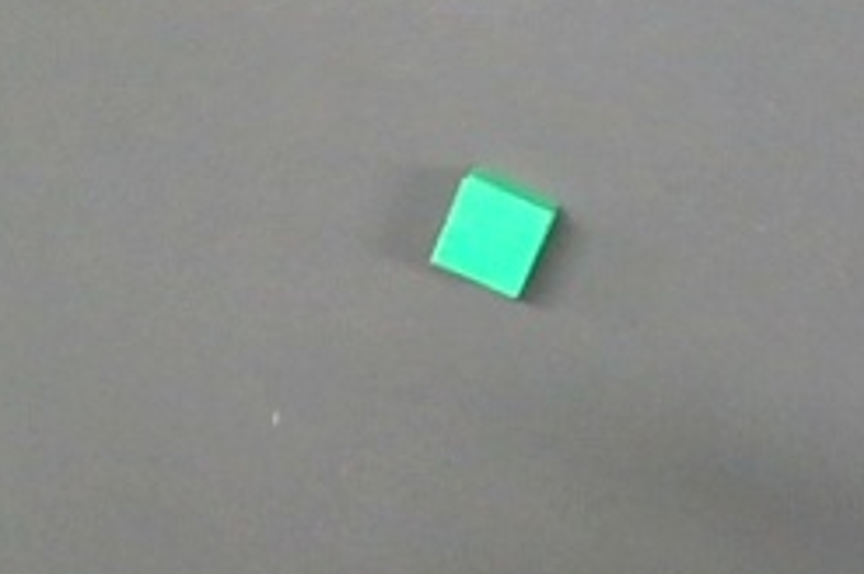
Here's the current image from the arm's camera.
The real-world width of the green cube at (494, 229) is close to 3.8 cm.
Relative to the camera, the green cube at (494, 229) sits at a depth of 50.2 cm.
